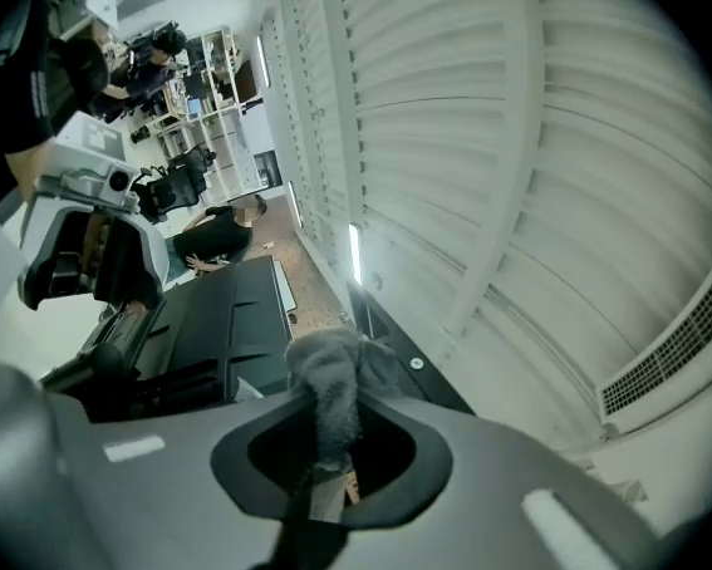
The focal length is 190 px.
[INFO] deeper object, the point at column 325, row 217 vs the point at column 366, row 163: point at column 325, row 217
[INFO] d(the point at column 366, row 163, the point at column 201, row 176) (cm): 204
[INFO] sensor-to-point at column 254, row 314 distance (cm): 35
